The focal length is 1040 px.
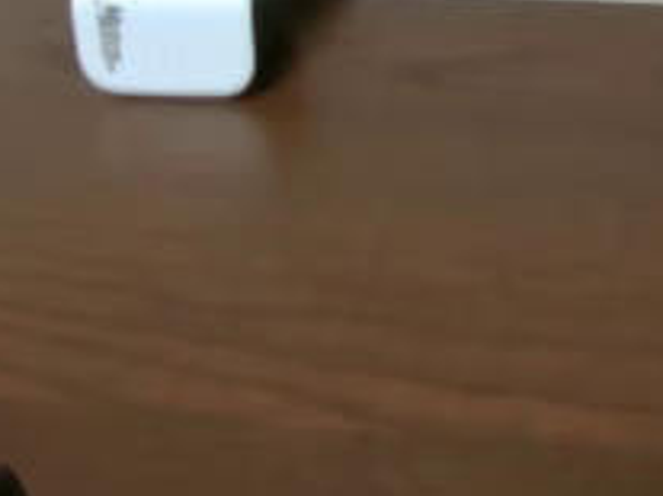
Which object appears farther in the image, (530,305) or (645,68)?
(645,68)

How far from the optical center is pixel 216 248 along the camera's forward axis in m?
0.424

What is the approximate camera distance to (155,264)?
0.419m

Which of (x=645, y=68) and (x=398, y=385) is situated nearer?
(x=398, y=385)

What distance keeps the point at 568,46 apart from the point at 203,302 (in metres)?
0.252

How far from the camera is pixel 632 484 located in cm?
30.4

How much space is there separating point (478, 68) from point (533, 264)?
0.165 metres

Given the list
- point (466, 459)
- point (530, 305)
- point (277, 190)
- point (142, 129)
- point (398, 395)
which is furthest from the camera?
point (142, 129)

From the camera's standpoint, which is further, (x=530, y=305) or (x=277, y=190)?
(x=277, y=190)

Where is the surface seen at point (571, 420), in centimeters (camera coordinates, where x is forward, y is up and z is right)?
(32.7, -5.5, 7.6)

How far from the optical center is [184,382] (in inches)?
14.33

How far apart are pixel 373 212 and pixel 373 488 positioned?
0.464ft

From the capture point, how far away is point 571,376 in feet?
1.122

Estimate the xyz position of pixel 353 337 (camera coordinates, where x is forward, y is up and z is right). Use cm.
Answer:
(37.1, -3.1, 1.0)

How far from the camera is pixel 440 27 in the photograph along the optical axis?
0.567m

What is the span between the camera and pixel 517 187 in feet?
1.425

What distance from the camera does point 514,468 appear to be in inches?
12.40

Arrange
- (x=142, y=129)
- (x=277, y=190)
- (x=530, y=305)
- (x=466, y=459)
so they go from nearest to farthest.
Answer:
(x=466, y=459), (x=530, y=305), (x=277, y=190), (x=142, y=129)

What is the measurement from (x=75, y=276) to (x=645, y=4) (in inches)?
13.51

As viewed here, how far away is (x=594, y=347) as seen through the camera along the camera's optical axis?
1.154 ft

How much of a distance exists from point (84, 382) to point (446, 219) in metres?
0.146

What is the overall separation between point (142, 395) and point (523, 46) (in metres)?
0.285

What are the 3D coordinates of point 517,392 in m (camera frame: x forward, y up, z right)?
(0.340, -0.047, 0.061)
